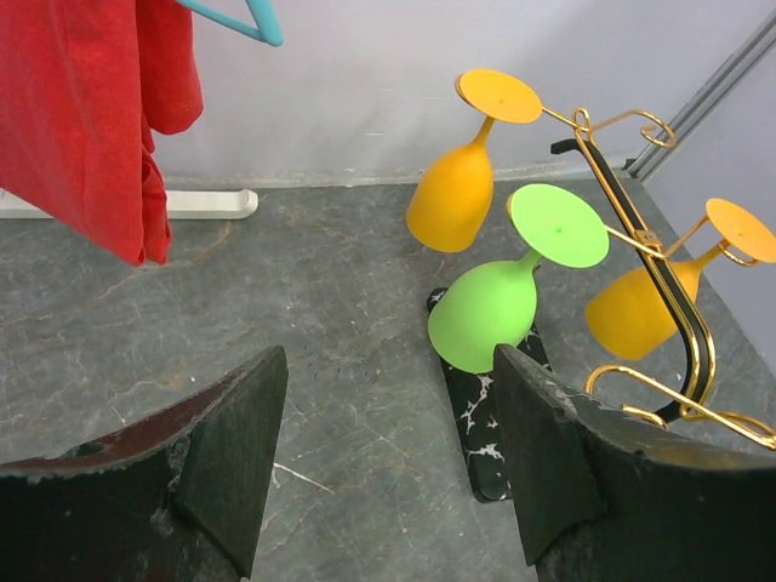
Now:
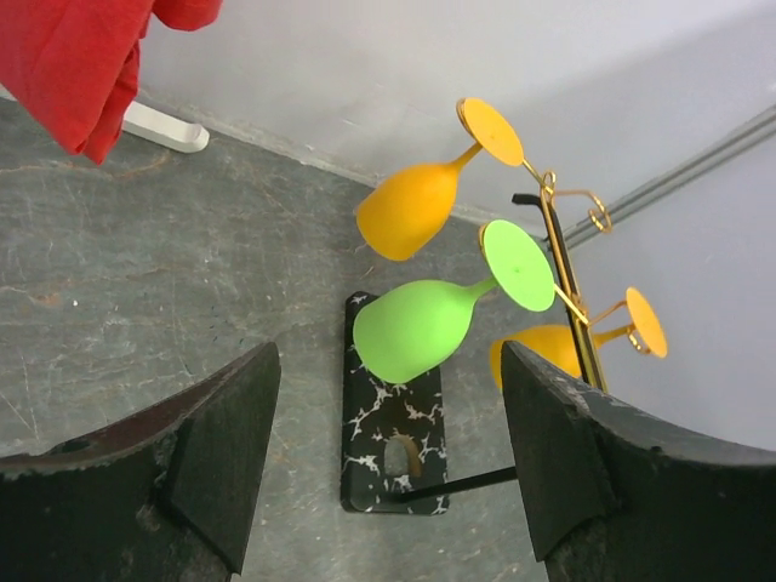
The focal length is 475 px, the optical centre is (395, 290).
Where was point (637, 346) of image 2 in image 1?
[738, 260]
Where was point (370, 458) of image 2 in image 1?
[491, 447]
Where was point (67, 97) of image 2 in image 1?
[114, 224]
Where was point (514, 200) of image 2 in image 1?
[553, 151]
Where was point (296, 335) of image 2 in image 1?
[387, 349]
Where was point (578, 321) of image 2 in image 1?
[651, 258]
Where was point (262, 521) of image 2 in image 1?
[403, 530]
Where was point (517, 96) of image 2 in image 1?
[530, 40]
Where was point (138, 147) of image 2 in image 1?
[204, 228]
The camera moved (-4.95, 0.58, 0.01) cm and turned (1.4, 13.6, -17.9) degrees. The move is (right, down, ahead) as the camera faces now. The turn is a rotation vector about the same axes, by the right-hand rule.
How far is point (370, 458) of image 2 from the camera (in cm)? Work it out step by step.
Match in image 1: (491, 447)
Lens distortion: small
Corrected for the turn = (491, 447) rotated by (-1.4, -13.6, 17.9) degrees = (325, 463)
Parallax in x = 325 - 370 = -45 px
Pixels from centre = 325 - 395 = -70 px
Depth = (focal length * move right - pixels from centre * move ahead) / parallax = (475 * (-4.95) - (-70) * 0.01) / (-45) = (-2351.25 - (-0.7)) / (-45) = -2350.55 / (-45) = 52.2 cm
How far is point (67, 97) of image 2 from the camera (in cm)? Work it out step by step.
Match in image 1: (114, 224)
Lens distortion: small
Corrected for the turn = (114, 224) rotated by (-1.4, -13.6, 17.9) degrees = (-21, 106)
Parallax in x = -21 - 67 = -88 px
Pixels from centre = -21 - 395 = -416 px
Depth = (focal length * move right - pixels from centre * move ahead) / parallax = (475 * (-4.95) - (-416) * 0.01) / (-88) = (-2351.25 - (-4.16)) / (-88) = -2347.09 / (-88) = 26.7 cm
